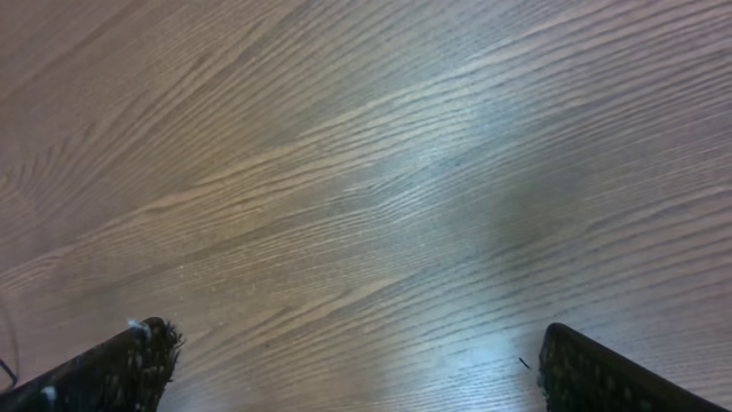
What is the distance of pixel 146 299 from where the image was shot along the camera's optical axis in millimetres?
463

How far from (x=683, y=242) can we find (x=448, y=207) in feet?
0.593

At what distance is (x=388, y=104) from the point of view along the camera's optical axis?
13.38 inches

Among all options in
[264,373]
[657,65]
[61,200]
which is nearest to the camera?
[657,65]

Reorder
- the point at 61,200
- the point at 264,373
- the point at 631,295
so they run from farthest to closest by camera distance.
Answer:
the point at 61,200, the point at 264,373, the point at 631,295

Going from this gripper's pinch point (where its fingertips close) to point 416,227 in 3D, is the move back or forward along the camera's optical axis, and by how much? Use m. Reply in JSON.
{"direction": "forward", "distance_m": 0.253}

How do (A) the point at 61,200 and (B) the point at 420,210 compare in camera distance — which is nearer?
(B) the point at 420,210

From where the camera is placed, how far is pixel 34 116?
478 millimetres

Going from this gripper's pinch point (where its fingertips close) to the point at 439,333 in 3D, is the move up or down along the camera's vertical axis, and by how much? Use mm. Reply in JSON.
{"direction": "down", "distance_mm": 90}

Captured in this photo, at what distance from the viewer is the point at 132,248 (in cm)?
45.8

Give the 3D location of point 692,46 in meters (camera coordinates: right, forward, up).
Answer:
(0.240, 0.268, 0.115)

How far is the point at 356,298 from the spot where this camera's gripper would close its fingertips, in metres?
0.288

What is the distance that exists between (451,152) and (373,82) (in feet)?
0.314

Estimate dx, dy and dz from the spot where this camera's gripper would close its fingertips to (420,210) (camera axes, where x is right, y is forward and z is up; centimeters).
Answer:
(5.3, 25.0, 2.9)

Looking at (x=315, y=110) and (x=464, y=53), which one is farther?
(x=315, y=110)

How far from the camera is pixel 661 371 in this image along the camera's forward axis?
303 mm

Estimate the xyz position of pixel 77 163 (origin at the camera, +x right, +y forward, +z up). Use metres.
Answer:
(-0.362, 0.467, 0.052)

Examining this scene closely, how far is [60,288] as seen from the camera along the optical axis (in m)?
0.509

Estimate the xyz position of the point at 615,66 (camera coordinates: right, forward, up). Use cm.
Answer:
(19.5, 28.4, 10.6)

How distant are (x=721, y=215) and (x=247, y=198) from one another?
0.412 metres

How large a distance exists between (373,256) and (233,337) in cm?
20.1

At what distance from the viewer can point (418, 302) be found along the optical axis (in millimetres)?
358

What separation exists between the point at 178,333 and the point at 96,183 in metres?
0.214

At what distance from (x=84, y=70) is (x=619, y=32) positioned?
557 millimetres

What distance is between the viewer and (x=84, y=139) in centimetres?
45.7

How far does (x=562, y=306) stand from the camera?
0.319m
